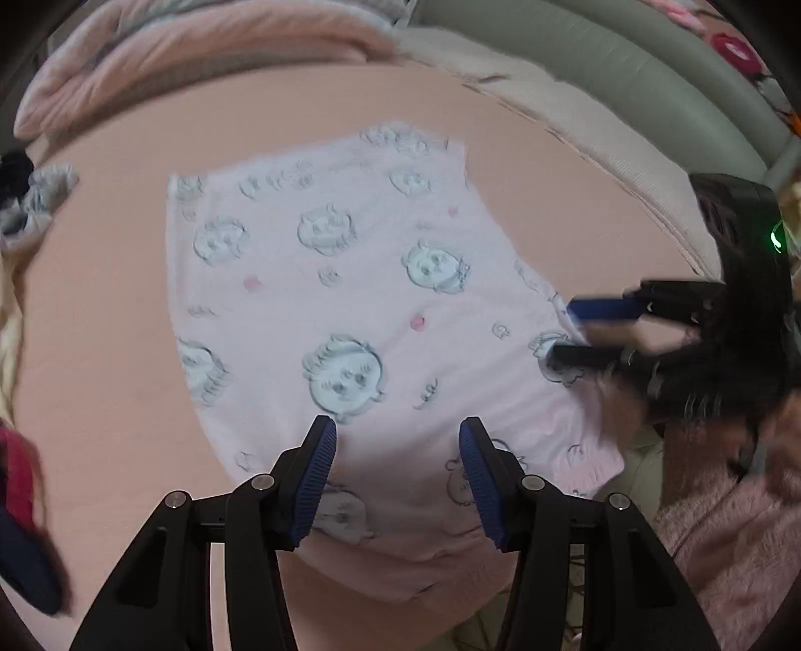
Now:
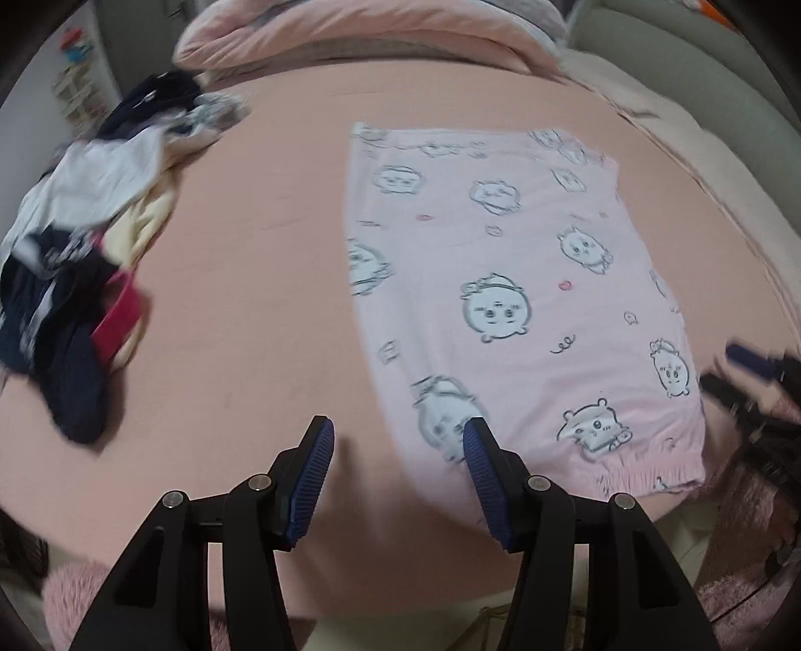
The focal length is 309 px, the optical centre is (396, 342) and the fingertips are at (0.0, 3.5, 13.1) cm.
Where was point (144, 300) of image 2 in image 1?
[31, 449]
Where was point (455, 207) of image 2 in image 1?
[284, 259]
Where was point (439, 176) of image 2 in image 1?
[263, 223]
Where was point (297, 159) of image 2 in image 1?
[120, 242]
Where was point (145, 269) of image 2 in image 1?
[21, 412]
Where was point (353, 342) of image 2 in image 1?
[213, 457]
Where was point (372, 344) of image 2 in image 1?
[229, 455]
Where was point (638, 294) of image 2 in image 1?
[504, 298]
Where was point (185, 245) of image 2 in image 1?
[44, 380]
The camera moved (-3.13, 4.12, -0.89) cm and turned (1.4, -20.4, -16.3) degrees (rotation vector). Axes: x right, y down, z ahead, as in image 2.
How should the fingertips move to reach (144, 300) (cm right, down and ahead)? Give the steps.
Match in image 1: (31, 449)
Lens distortion: too large to triangulate
Depth ≈ 17.6 cm
Right of the camera ≈ -19.2 cm
Down from the camera ≈ -3.2 cm
From the fingertips = (right, down, depth) - fingertips = (-19.2, -3.2, 17.6) - (0.0, 3.5, 13.1) = (-19.2, -6.7, 4.5) cm
Would the fingertips close on that exact spot? no
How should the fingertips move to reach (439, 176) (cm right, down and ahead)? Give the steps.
Match in image 1: (263, 223)
Lens distortion: too large to triangulate
Depth ≈ 22.4 cm
Right of the camera ≈ 3.5 cm
Down from the camera ≈ -13.5 cm
From the fingertips = (right, down, depth) - fingertips = (3.5, -13.5, 22.4) - (0.0, 3.5, 13.1) = (3.5, -17.0, 9.3) cm
Would the fingertips close on that exact spot? no
